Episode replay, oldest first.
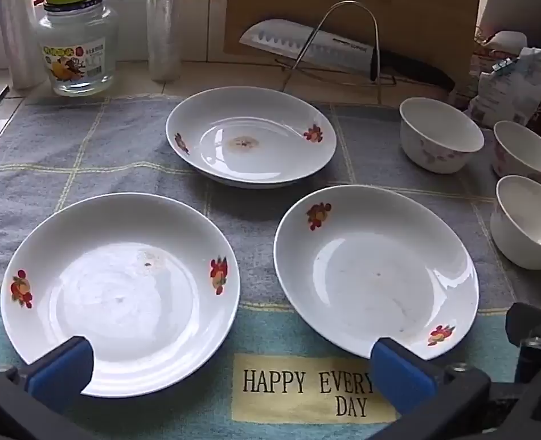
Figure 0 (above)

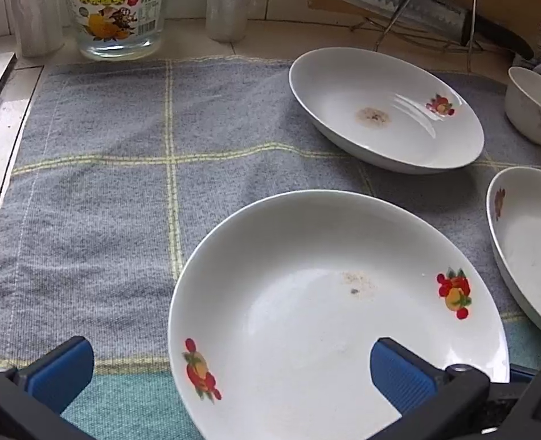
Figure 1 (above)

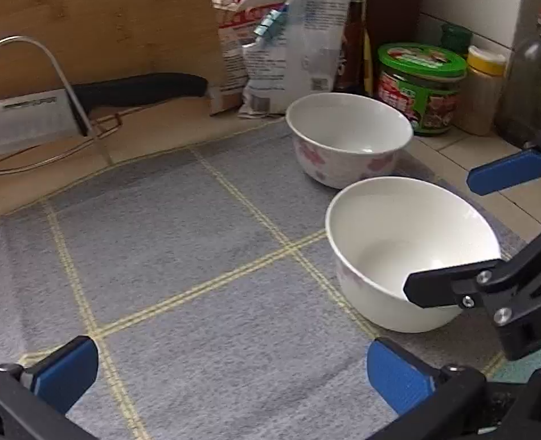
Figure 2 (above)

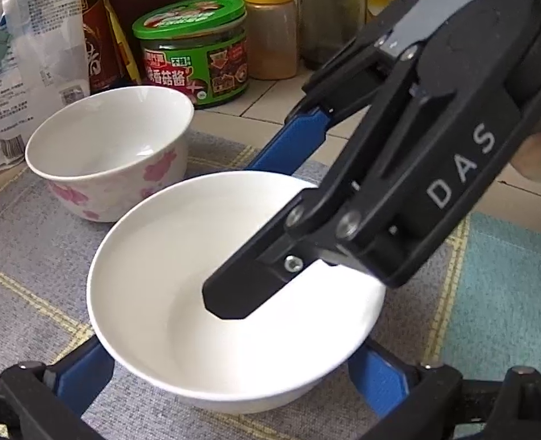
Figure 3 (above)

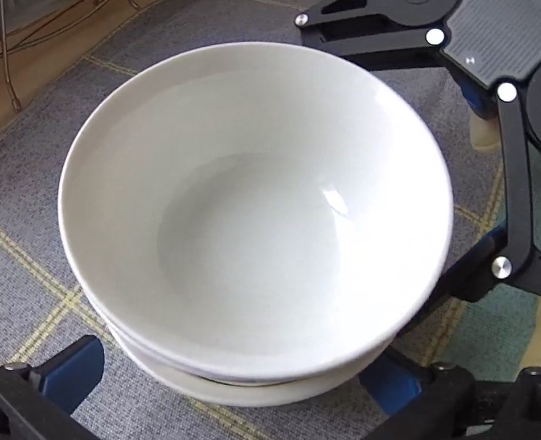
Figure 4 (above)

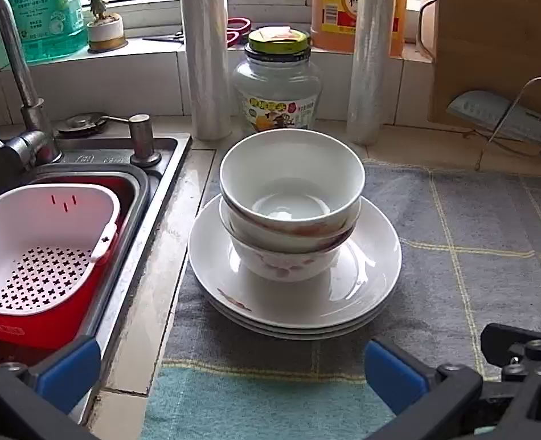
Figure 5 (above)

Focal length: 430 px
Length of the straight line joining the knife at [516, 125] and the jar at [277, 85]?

0.34 m

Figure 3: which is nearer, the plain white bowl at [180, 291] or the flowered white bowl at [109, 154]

The plain white bowl

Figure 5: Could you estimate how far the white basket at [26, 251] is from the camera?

0.50 m

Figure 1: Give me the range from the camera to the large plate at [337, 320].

0.23 m

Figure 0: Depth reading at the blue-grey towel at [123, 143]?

0.46 m

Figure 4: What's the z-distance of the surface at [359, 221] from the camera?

0.14 m

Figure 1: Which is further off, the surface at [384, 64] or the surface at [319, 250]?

The surface at [384, 64]

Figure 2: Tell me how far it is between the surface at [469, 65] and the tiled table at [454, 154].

0.12 m

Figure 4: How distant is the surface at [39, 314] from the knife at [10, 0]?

0.24 m

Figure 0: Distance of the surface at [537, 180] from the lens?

0.46 m

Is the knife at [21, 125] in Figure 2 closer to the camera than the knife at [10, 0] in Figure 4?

No

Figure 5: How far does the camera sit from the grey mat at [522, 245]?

0.43 m

